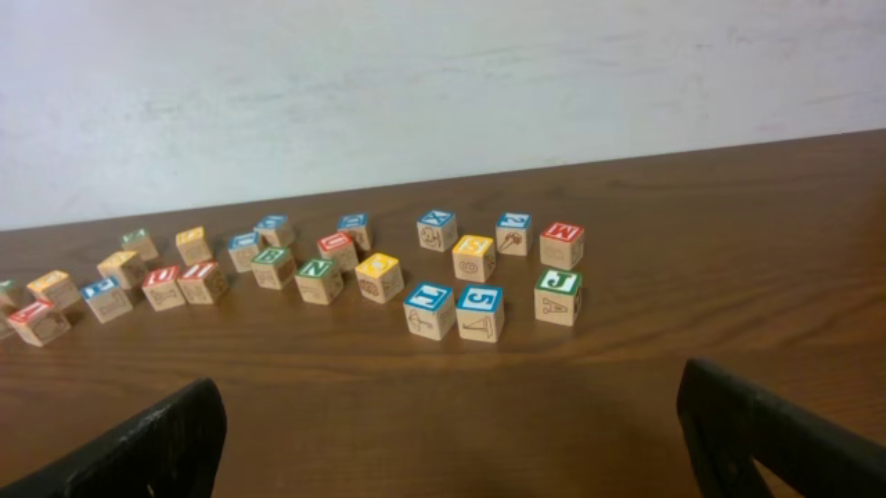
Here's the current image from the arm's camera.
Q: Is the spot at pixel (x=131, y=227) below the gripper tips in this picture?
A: No.
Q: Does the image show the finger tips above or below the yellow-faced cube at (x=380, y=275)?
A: Below.
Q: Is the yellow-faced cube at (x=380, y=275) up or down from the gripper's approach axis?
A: Down.
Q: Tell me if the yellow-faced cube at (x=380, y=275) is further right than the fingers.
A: No.
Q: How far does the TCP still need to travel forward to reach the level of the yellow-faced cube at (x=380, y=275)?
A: 10.5 inches.
